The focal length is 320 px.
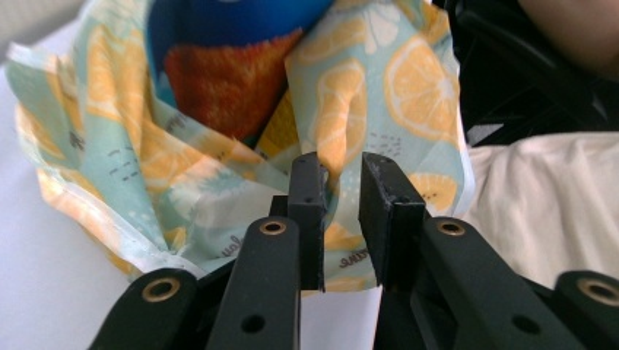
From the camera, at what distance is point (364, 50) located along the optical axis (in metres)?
0.14

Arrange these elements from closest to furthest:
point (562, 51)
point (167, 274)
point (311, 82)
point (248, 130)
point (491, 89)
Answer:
1. point (167, 274)
2. point (311, 82)
3. point (248, 130)
4. point (562, 51)
5. point (491, 89)

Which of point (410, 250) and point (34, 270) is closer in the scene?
point (410, 250)

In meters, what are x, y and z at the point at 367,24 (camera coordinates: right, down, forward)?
(0.025, -0.066, 0.137)

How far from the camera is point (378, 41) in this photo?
139 mm

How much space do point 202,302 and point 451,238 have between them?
0.05 m

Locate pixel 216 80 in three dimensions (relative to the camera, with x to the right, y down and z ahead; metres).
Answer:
(-0.040, -0.041, 0.138)

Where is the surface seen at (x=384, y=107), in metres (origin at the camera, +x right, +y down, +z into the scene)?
(0.033, -0.030, 0.139)

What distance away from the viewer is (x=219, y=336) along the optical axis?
4.7cm

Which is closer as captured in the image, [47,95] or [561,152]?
[47,95]

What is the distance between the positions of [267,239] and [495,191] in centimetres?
27.4

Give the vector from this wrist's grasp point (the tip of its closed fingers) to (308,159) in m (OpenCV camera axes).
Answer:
(-0.010, -0.007, -0.010)

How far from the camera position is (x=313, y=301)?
7.55 inches

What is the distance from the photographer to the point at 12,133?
0.17 metres

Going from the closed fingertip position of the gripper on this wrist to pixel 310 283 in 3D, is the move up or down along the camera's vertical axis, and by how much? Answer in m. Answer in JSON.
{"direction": "down", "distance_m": 0.026}

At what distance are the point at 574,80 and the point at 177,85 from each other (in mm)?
502

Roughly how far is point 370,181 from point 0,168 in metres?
0.19

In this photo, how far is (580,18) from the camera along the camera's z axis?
0.36 m

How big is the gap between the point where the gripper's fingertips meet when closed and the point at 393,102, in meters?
0.05

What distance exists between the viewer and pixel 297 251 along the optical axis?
0.213ft

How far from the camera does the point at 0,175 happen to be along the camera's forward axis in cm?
15.9

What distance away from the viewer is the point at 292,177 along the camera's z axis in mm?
91

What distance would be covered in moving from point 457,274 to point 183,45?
0.378 ft

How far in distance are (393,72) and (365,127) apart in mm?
31

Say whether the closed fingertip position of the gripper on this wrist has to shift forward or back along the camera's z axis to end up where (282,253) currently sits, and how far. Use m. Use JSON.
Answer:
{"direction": "back", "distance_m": 0.047}

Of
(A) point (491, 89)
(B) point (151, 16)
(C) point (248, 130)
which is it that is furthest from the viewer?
(A) point (491, 89)

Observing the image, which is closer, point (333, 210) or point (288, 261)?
point (288, 261)
